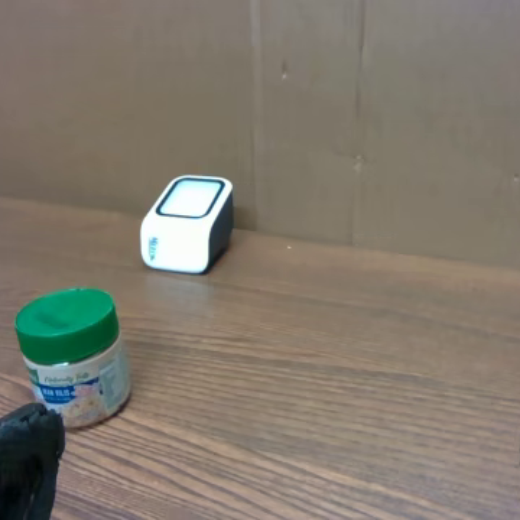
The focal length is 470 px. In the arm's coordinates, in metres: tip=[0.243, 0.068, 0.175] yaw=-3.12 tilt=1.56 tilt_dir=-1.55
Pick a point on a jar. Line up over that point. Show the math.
Jar: at (67, 324)
Going straight down, the gripper lands: below the image
Error right in the image: about -0.159 m
Error up in the image: about 0.195 m
Image right, in the arm's axes = (cos(yaw), sin(yaw)) = (cos(-3.12), sin(-3.12)) = (-1.000, -0.022)
Image up, in the arm's axes = (-sin(yaw), cos(yaw)) = (0.022, -1.000)
Move = error right * image right + error up * image up = -0.159 * (-1.000, -0.022) + 0.195 * (0.022, -1.000) = (0.163, -0.192) m
Goal = tip + move = (0.243, 0.068) + (0.163, -0.192) = (0.406, -0.124) m
Length of the move = sqrt(0.163^2 + (-0.192)^2) = 0.252 m
Already lined up (within 0.02 m)? 0.252 >= 0.02, so no
